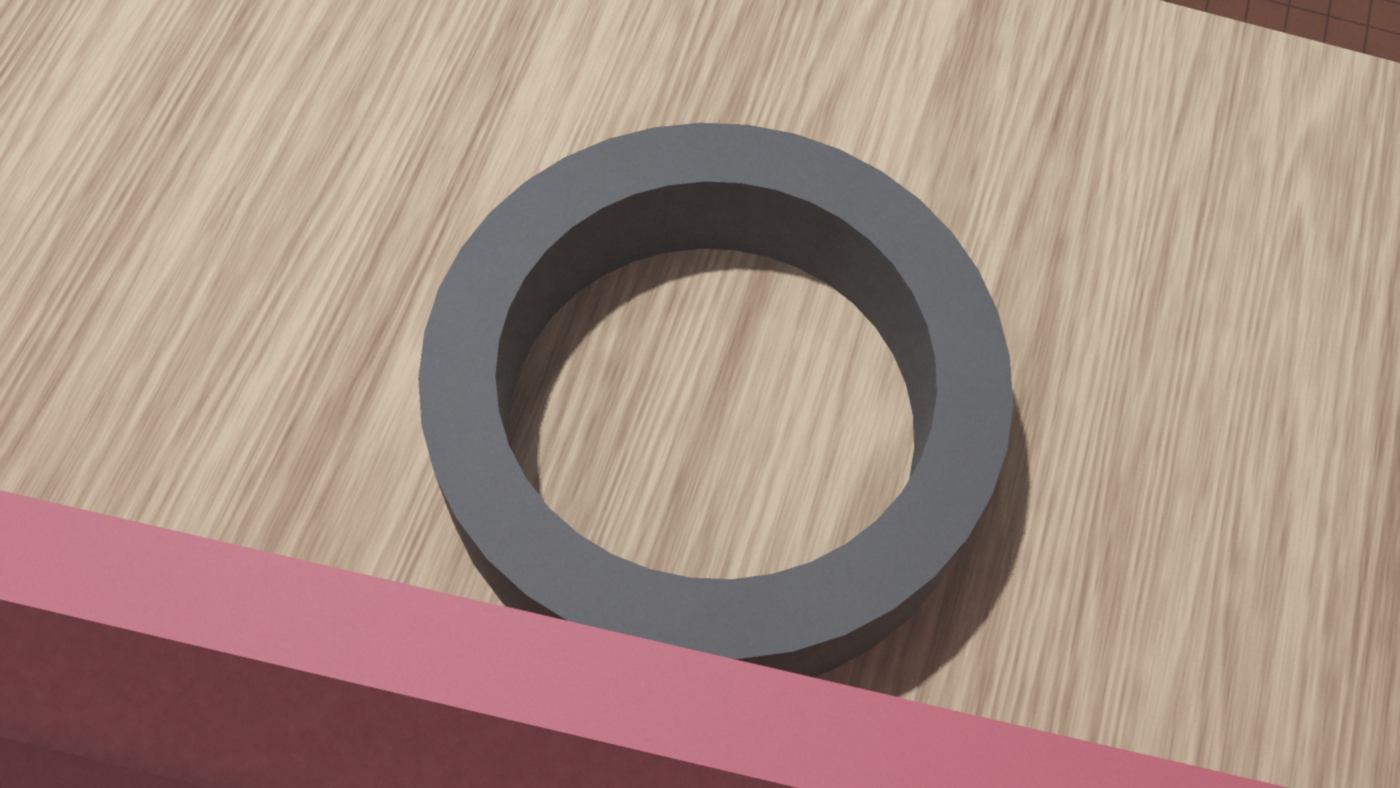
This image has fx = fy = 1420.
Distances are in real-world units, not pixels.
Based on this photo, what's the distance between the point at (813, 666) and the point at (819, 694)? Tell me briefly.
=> Best guess: 11.7 cm.
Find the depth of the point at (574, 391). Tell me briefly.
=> 26.8 cm.
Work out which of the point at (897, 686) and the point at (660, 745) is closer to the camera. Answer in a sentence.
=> The point at (660, 745) is closer to the camera.
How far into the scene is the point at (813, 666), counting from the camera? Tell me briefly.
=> Looks like 23.9 cm.
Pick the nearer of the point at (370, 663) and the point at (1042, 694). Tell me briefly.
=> Looks like the point at (370, 663).
